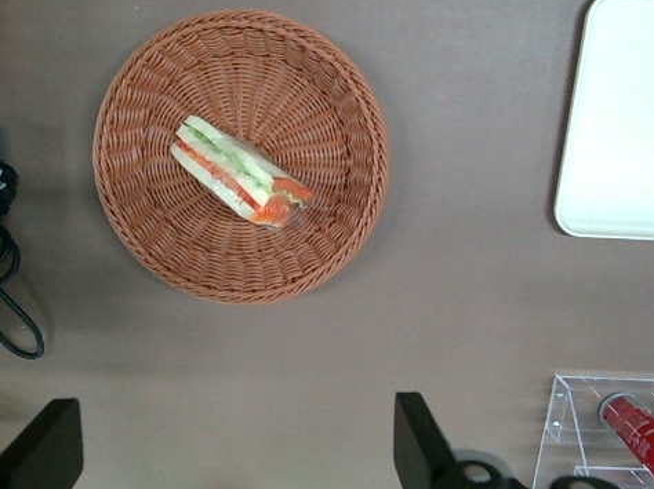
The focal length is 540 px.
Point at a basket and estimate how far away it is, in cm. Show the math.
Pixel: (246, 70)
Edges: (93, 157), (388, 157)
Apparent span = 388 − 93 = 295 px
True span ≈ 29.3 cm
Distance = focal length × true span / apparent span = 540 × 29.3 / 295 = 53.6 cm
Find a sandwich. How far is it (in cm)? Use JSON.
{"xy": [240, 175], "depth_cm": 48.3}
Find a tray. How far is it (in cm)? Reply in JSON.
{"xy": [650, 168], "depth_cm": 59.6}
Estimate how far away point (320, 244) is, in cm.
58.1
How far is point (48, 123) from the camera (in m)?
0.57
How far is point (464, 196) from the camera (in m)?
0.60
